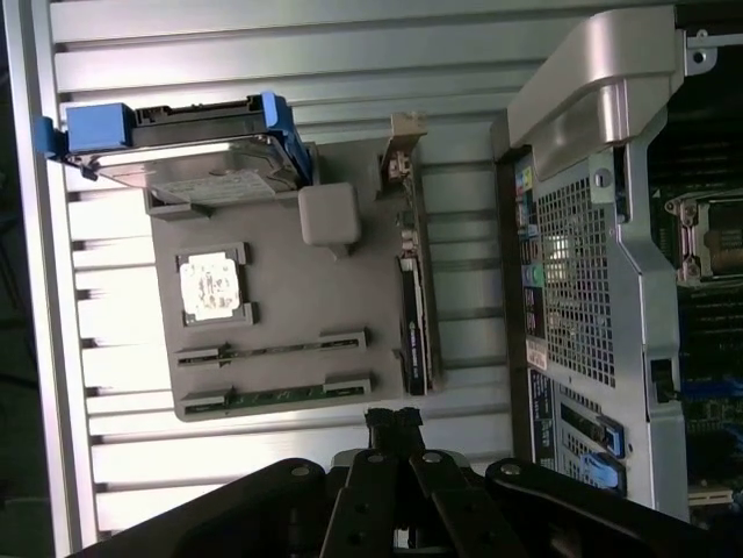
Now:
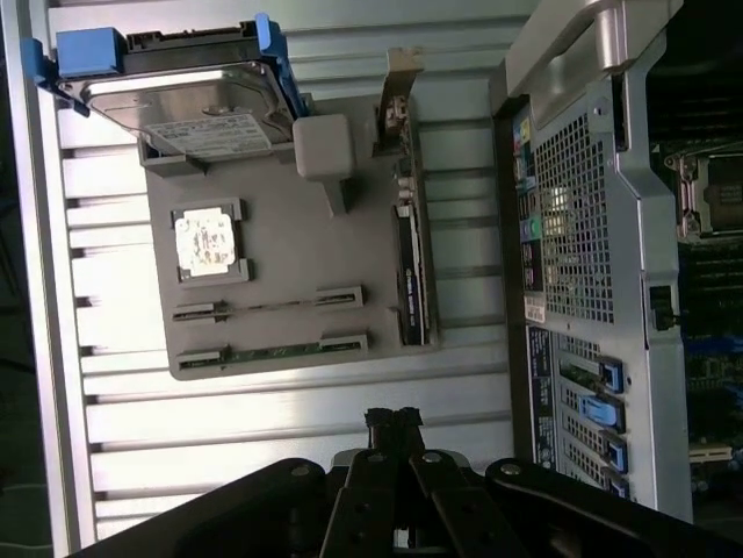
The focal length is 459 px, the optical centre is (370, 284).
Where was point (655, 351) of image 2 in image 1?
[656, 424]
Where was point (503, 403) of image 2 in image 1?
[504, 443]
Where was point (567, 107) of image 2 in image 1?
[569, 166]
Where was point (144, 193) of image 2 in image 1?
[149, 236]
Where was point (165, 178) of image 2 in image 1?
[169, 222]
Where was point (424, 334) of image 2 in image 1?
[427, 384]
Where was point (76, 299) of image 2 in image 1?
[81, 340]
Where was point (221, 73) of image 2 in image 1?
[228, 145]
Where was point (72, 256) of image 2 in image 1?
[78, 297]
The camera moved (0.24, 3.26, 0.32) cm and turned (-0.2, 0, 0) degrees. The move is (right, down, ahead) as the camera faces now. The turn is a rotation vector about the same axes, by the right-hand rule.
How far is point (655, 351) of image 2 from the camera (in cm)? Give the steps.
Match in image 1: (656, 424)
Lens distortion: small
Corrected for the turn = (656, 424) rotated by (0.2, 0, 0) degrees = (656, 422)
Disparity in y = 422 − 351 = 71 px
Pixels from centre = 422 − 284 = 138 px
Depth = (focal length × move down − pixels from centre × move ahead) / disparity = (459 × 3.26 − 138 × 0.32) / 71 = (1496.34 − 44.16) / 71 = 1452.18 / 71 = 20.5 cm
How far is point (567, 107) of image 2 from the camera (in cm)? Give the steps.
Match in image 1: (569, 166)
Lens distortion: small
Corrected for the turn = (569, 166) rotated by (0.2, 0, 0) degrees = (569, 164)
Disparity in y = 164 − 107 = 57 px
Pixels from centre = 164 − 284 = -120 px
Depth = (focal length × move down − pixels from centre × move ahead) / disparity = (459 × 3.26 − (-120) × 0.32) / 57 = (1496.34 − (-38.4)) / 57 = 1534.74 / 57 = 26.9 cm
